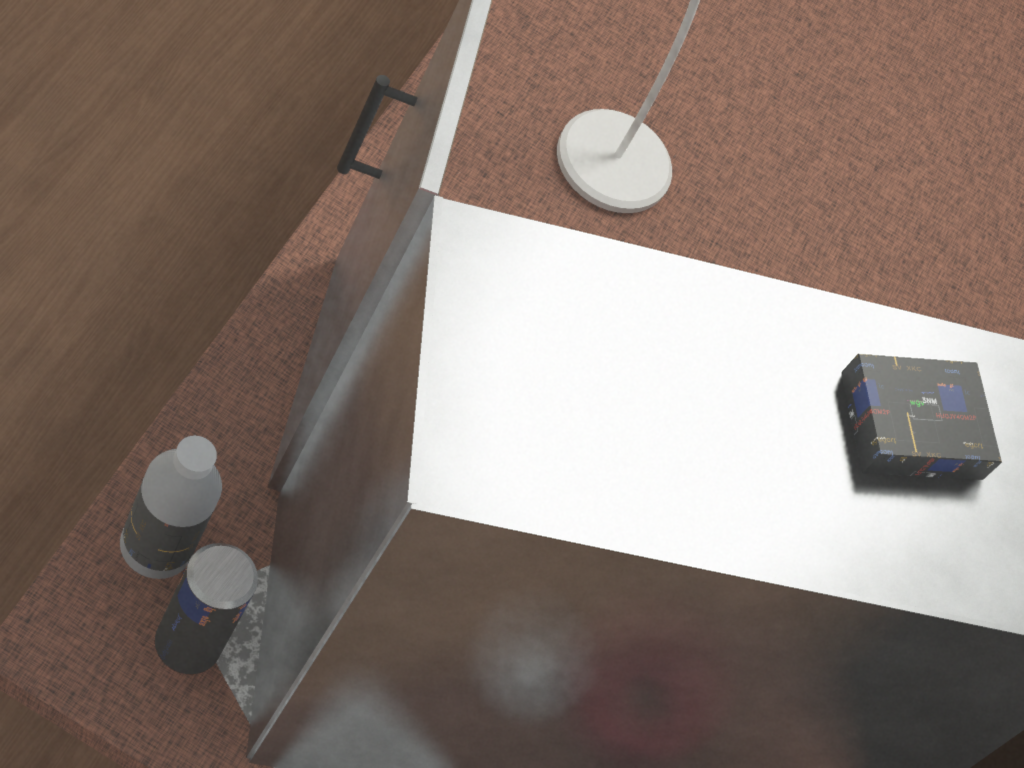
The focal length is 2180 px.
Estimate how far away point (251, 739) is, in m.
1.669
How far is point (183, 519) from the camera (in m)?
1.639
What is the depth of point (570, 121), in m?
2.086
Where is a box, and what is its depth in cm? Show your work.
Pixel: (920, 417)
Edge pixels: (849, 412), (991, 420)
Apparent size = sqrt((991 - 849)^2 + (420 - 412)^2) = 142 px
Physical size: about 9.8 cm
Distance from the camera = focal length * physical size / apparent size = 2180 * 9.8 / 142 = 150.5 cm
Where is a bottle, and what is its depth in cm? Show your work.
Pixel: (172, 509)
Edge pixels: (139, 490), (207, 522)
Apparent size = sqrt((207 - 139)^2 + (522 - 490)^2) = 75 px
Physical size: about 5.6 cm
Distance from the camera = focal length * physical size / apparent size = 2180 * 5.6 / 75 = 162.8 cm
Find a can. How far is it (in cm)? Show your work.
Pixel: (205, 608)
Edge pixels: (174, 593), (236, 624)
Apparent size = sqrt((236 - 174)^2 + (624 - 593)^2) = 69 px
Physical size: about 5.2 cm
Distance from the camera = focal length * physical size / apparent size = 2180 * 5.2 / 69 = 164.3 cm
